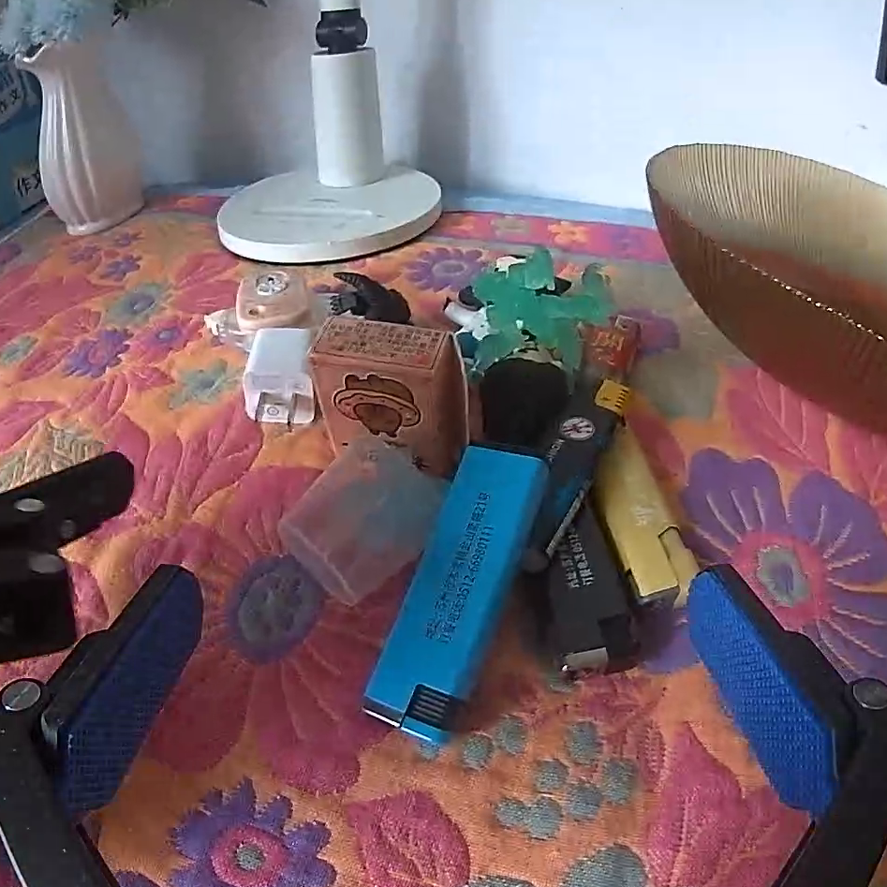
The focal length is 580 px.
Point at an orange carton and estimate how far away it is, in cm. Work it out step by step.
Position in the image: (384, 379)
Edges: (313, 384), (467, 407)
Size in pixels = sqrt((467 - 313)^2 + (407 - 384)^2) = 156 px
Real size ≈ 4.8 cm
Distance = focal length * real size / size in pixels = 580 * 4.8 / 156 = 17.8 cm
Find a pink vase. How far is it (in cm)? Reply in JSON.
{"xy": [87, 139], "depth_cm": 35.5}
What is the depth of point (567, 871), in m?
0.100
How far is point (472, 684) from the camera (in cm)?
13.0
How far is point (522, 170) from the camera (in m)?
0.442
